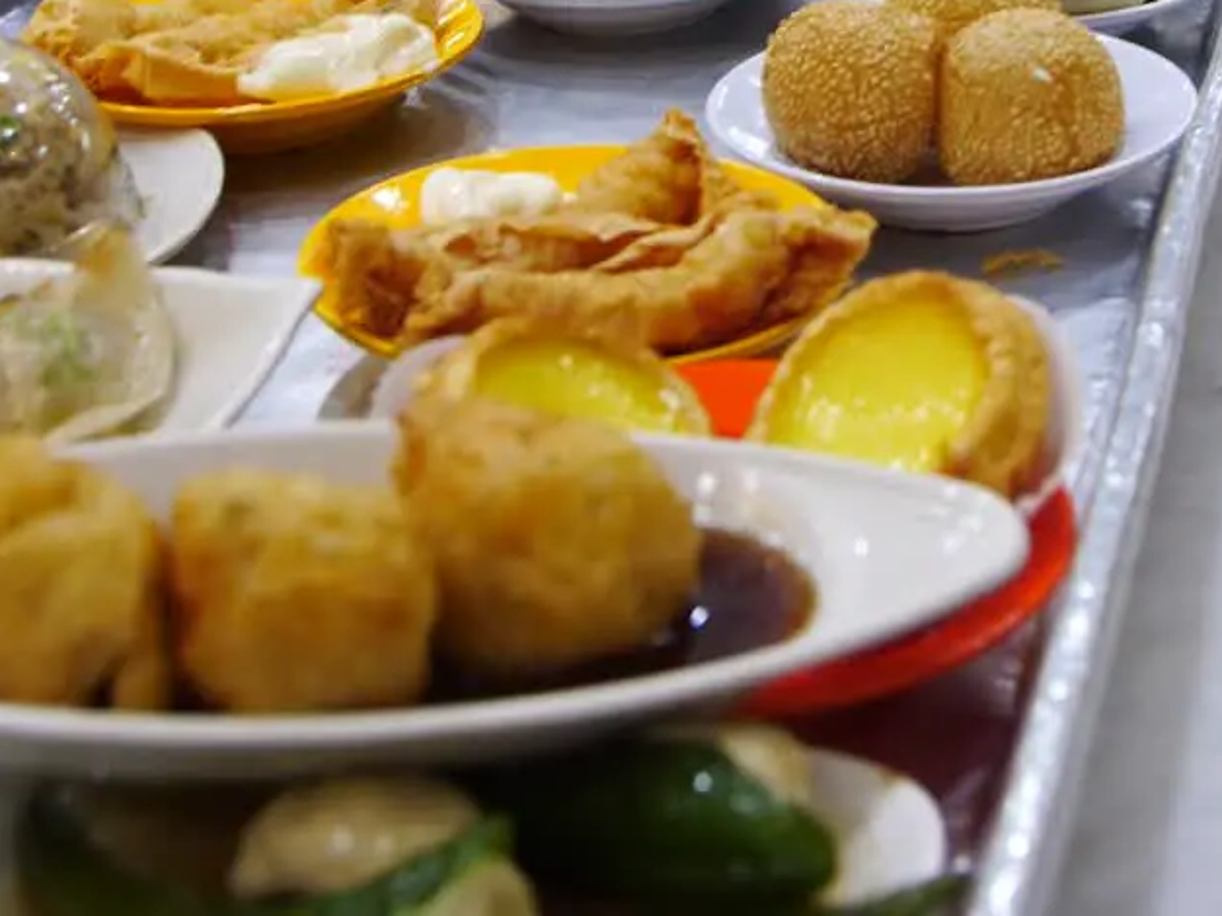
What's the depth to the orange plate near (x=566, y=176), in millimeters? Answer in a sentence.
From the viewpoint of this photo, the orange plate near (x=566, y=176) is 858 mm away.

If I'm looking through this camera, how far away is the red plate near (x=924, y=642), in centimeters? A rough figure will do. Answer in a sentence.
The camera is separated from the red plate near (x=924, y=642) by 63 cm.

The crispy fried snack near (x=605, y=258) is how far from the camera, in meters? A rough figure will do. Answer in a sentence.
The z-distance from the camera to the crispy fried snack near (x=605, y=258) is 0.79 m.

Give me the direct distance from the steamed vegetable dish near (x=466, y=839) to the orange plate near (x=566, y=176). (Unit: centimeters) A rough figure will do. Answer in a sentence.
The Euclidean distance from the steamed vegetable dish near (x=466, y=839) to the orange plate near (x=566, y=176) measures 32 cm.

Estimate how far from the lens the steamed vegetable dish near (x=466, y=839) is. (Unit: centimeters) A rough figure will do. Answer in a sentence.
In this image, the depth of the steamed vegetable dish near (x=466, y=839) is roughly 55 cm.

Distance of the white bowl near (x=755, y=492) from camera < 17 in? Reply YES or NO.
NO

